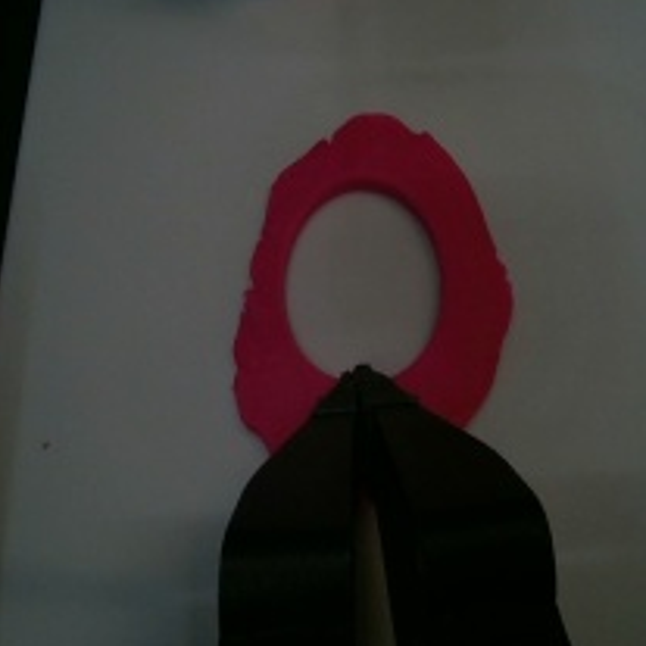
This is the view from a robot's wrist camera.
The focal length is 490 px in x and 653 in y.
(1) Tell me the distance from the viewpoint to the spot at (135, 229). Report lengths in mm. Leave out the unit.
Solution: 161
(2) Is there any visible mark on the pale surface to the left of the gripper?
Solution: Yes, there is a small dark speck on it.
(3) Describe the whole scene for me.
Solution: A pink, frame-like oval ring lies on a plain pale surface in dim light. The dark jaws of a gripper reach in from the bottom of the view, with their tips over the lower part of the ring.
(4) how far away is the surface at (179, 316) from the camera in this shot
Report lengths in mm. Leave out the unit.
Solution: 152
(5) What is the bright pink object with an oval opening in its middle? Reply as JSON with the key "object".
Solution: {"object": "oval frame-like ring with a wavy outer edge"}
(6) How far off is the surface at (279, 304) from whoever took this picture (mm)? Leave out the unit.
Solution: 151
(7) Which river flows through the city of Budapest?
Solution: The Danube flows through Budapest.
